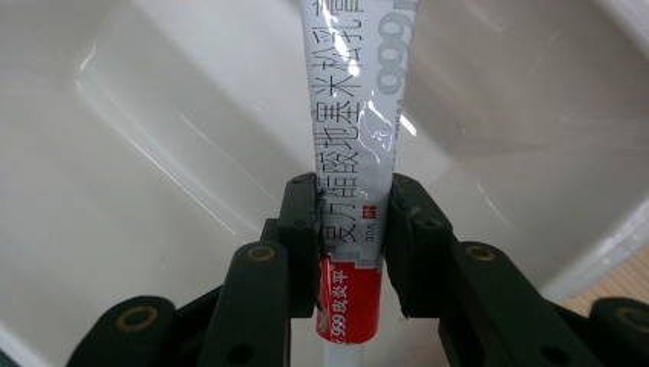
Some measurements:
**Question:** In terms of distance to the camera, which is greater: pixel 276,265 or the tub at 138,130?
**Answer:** the tub at 138,130

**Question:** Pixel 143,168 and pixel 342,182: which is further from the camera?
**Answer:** pixel 143,168

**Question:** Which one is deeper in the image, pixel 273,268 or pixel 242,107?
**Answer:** pixel 242,107

